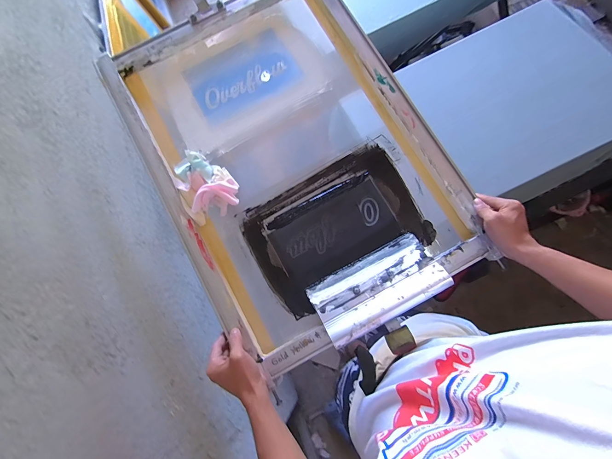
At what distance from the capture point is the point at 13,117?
527 mm

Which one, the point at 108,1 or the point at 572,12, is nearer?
the point at 572,12

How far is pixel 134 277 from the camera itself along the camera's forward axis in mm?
640

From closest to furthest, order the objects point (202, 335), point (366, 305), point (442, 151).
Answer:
1. point (366, 305)
2. point (442, 151)
3. point (202, 335)

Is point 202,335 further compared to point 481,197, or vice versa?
point 202,335

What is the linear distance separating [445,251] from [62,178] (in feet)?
2.52

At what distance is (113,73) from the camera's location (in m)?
0.60

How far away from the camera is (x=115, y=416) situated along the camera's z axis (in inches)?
17.24

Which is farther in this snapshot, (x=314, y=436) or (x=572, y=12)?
(x=314, y=436)

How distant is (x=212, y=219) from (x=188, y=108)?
257mm

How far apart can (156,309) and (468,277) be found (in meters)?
1.19

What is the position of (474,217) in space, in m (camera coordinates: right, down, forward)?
(0.317, -0.023, 0.533)

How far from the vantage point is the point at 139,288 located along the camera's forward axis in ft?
2.09

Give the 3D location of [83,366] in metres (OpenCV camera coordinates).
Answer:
(-0.336, 0.207, 0.427)

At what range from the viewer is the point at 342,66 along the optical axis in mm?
614

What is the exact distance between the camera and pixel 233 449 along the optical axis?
0.68 m

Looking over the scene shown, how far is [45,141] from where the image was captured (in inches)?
22.56

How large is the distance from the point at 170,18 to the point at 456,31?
1909 mm

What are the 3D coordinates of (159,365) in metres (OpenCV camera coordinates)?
(-0.301, 0.281, 0.584)

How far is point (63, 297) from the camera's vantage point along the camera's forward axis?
451 mm

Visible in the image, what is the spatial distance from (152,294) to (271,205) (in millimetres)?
373

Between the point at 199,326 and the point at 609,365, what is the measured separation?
2.666ft

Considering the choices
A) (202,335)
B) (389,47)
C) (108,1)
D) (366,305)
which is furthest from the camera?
(389,47)
